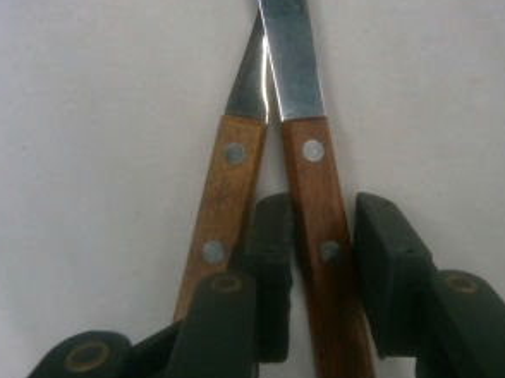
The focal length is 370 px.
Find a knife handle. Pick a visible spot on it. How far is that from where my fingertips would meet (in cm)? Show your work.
Where the fingertips would meet: at (319, 226), depth ≈ 11.2 cm
Knife handle: at (344, 366), depth ≈ 8.6 cm
Ahead = object depth - fingertip depth = 8.6 - 11.2 = -2.6 cm
Right of the fingertips ≈ 0.4 cm
Down from the fingertips ≈ 3.1 cm
Distance = sqrt(ahead^2 + right^2 + down^2) = sqrt((-2.6)^2 + 0.4^2 + 3.1^2) = 4.1 cm
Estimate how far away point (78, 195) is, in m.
0.115
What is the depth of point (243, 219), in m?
0.094
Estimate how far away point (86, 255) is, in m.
0.114
